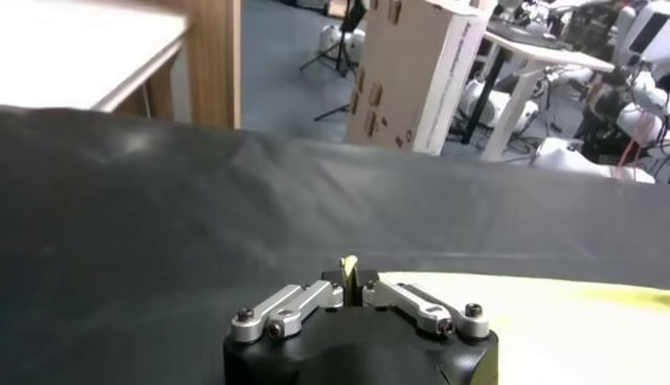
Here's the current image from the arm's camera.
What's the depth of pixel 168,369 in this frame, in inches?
6.7 in.
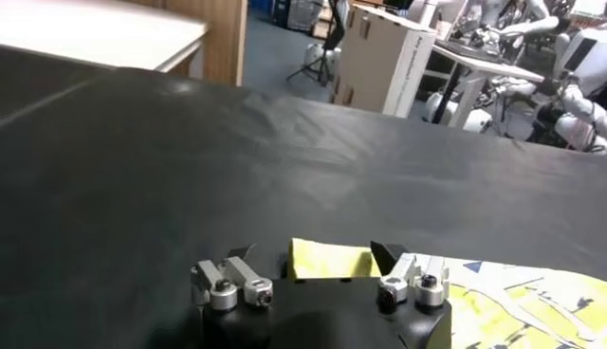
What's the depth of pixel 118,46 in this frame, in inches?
23.6 in.
